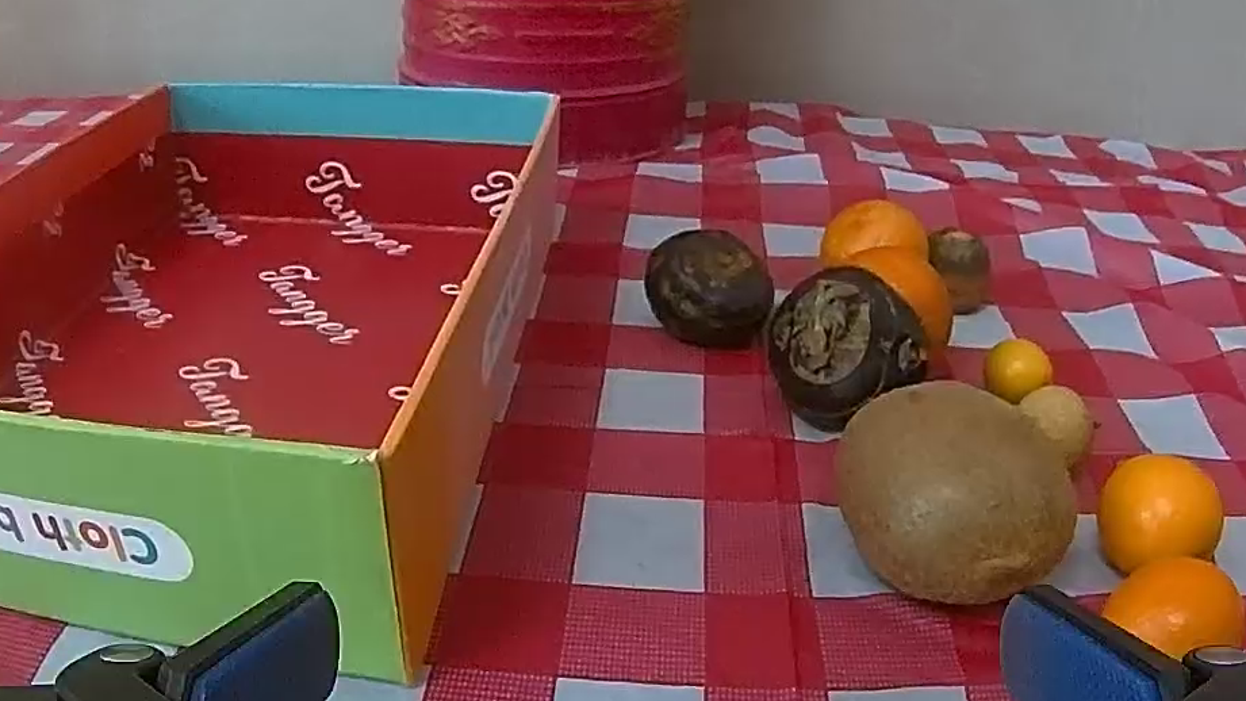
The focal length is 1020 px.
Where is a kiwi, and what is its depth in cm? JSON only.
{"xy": [957, 494], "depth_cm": 20.5}
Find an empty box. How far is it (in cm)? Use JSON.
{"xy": [134, 525], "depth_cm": 16.8}
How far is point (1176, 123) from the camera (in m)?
0.591
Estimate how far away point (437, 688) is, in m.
0.190
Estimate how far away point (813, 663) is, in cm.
20.3
